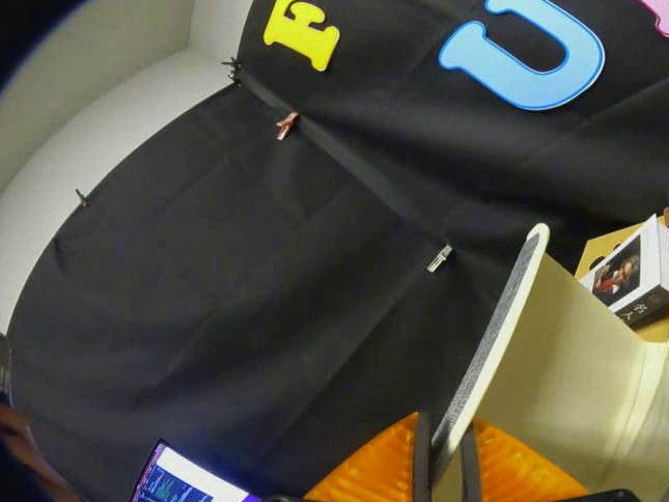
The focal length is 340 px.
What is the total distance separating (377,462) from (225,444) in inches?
33.18

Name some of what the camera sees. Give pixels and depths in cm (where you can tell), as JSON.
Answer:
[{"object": "pale wall", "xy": [118, 78]}, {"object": "smaller book", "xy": [632, 275], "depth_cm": 34.8}]

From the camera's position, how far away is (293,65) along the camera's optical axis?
963 mm

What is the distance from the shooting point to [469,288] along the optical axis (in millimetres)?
914

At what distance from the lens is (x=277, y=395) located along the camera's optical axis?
0.780 metres

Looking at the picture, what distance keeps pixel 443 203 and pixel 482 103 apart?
0.367 m

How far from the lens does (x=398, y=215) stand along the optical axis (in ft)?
3.322

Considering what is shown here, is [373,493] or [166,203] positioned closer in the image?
[373,493]

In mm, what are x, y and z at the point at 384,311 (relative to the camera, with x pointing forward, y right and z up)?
(884, 129, -184)

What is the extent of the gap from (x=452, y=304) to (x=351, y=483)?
2.890ft

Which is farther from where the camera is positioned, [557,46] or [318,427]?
[318,427]

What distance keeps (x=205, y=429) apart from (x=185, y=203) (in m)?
0.729

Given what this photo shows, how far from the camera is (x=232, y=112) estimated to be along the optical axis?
117.5 cm

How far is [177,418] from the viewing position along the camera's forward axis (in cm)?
73.5

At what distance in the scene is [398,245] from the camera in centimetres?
96.8

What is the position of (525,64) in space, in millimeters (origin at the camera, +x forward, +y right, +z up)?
(516, 338, 453)

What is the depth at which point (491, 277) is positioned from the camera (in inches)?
35.57

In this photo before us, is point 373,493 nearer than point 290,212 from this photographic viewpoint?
Yes
